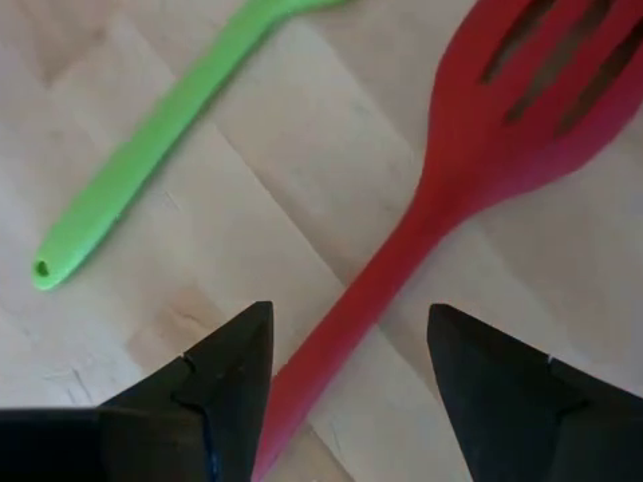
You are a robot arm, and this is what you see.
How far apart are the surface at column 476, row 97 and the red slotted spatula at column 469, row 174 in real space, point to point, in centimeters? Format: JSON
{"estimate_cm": 2.4}
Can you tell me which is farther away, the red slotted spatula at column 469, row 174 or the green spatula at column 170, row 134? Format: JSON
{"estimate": "green spatula"}
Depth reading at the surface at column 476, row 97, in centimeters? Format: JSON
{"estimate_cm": 13.3}
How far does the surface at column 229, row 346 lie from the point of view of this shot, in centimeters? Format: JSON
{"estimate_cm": 7.9}
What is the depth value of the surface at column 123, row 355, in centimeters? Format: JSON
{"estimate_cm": 17.3}
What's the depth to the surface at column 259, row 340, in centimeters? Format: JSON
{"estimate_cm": 8.7}
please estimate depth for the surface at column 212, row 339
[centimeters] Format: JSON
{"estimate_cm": 8.2}
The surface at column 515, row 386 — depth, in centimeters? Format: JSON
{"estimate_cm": 6.9}
